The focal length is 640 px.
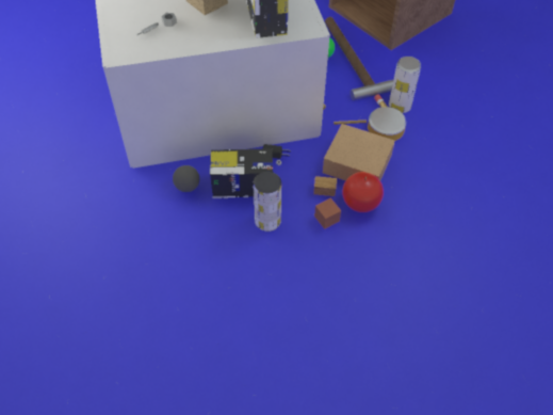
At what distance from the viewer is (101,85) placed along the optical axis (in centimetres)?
155.5

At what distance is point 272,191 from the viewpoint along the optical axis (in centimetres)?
120.0

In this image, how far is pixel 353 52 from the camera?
5.243ft

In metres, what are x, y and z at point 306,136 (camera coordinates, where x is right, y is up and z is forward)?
(0.068, 0.162, 1.449)

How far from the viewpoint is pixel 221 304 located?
1206 mm

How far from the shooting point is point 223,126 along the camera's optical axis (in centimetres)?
136.4

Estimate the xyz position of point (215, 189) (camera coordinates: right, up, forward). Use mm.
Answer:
(-126, 38, 1331)

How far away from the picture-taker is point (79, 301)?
1208 mm

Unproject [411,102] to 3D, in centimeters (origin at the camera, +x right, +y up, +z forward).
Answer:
(31.8, 24.6, 149.3)

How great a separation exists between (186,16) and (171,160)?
0.32 m

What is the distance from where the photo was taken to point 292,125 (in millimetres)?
1411

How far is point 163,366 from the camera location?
3.717 feet

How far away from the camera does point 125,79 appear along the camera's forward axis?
1.21 metres

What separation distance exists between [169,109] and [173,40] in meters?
0.14
